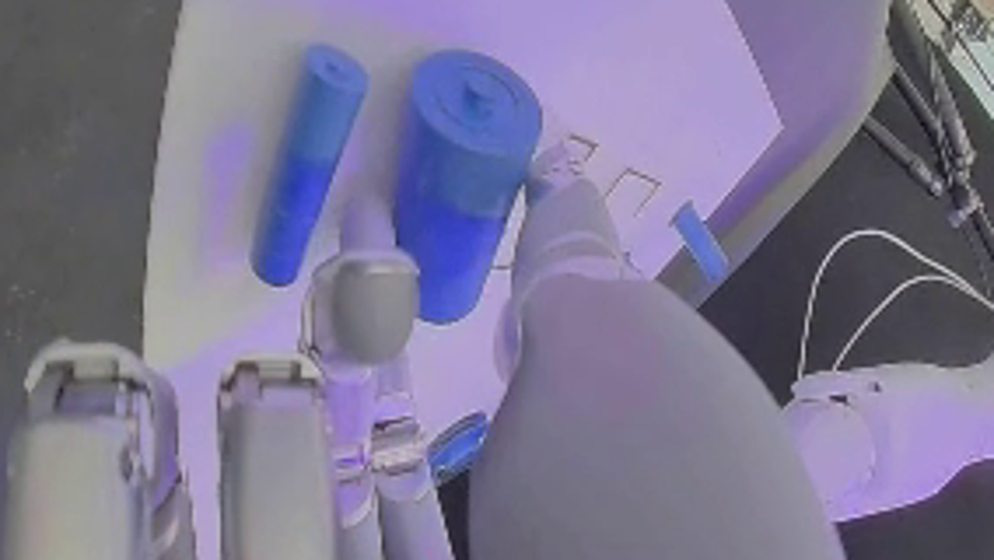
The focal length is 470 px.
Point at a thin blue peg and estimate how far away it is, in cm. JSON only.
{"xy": [302, 162], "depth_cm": 9.5}
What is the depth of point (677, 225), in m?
0.28
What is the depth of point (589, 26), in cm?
13.2
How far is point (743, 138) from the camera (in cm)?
27.7
